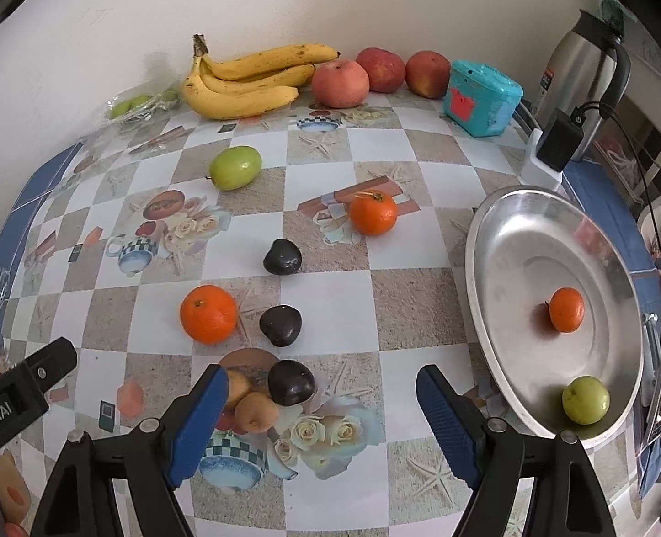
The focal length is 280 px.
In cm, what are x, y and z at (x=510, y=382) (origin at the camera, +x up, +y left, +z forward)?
(-7.9, -13.2, 16.0)

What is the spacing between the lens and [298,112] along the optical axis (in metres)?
0.318

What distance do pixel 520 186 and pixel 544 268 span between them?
8.0 centimetres

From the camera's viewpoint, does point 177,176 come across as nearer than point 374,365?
No

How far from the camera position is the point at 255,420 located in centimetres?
13.9

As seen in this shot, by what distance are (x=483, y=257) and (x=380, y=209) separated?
0.303 feet

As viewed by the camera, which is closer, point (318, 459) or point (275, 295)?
point (318, 459)

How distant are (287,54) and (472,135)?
26.8 cm

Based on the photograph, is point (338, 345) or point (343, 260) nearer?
point (338, 345)

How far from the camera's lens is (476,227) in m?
0.187

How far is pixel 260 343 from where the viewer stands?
18.3cm

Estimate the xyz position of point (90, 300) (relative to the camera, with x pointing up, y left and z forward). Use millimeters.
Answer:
(-25, 236, 201)

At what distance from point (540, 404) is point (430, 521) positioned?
11.8cm

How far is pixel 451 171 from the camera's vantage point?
0.858 ft

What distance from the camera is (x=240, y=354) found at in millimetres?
179

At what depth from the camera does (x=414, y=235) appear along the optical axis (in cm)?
22.3

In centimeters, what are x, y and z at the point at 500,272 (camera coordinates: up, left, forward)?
(0.0, -14.3, 20.4)

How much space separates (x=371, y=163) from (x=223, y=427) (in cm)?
26.1

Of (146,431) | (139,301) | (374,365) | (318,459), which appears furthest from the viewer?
(139,301)

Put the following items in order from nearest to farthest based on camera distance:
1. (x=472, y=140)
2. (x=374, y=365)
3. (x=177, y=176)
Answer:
(x=374, y=365) → (x=177, y=176) → (x=472, y=140)

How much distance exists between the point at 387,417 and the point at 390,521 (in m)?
0.075

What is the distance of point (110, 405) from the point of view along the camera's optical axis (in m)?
0.154

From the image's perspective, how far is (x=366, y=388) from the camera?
0.167m
